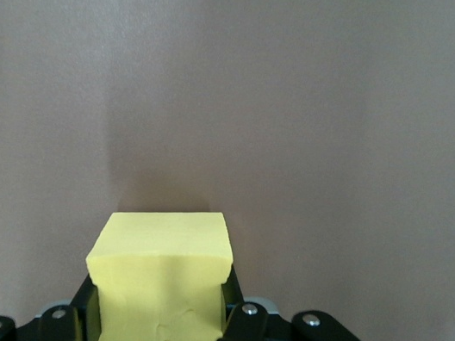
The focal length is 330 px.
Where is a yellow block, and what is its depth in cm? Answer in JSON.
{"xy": [158, 266], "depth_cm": 13.3}
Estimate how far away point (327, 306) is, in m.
0.203
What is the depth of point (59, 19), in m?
0.181
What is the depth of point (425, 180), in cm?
19.3
